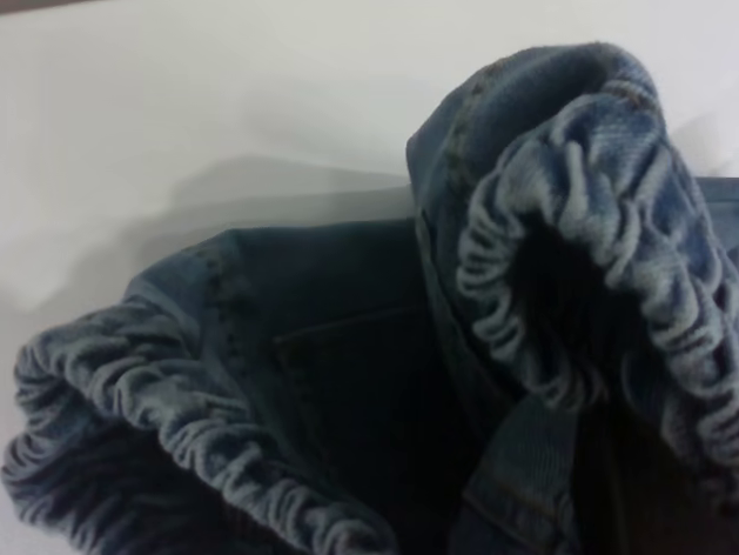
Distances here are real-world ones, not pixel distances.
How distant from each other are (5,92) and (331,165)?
0.455 ft

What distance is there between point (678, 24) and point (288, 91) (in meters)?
0.283

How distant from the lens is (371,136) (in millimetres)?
357

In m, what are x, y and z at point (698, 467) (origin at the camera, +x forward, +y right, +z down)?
(0.102, 0.046, 0.027)

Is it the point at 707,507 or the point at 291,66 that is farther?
the point at 291,66

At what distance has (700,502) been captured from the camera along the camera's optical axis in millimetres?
95

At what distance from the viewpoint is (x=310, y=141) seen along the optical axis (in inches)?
13.39

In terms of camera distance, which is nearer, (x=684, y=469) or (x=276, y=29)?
(x=684, y=469)

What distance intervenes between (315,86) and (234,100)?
4.2cm

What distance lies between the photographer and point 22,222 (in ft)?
0.956

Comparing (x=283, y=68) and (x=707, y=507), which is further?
(x=283, y=68)

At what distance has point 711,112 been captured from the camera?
19.16 inches

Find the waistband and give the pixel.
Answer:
[582,232]

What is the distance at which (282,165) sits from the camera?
0.332 meters

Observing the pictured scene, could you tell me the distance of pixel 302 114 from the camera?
0.339 m

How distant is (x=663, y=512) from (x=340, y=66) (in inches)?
11.69

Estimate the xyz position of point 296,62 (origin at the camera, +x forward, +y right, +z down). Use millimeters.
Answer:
(341, -34, -101)

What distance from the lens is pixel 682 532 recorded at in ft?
0.283
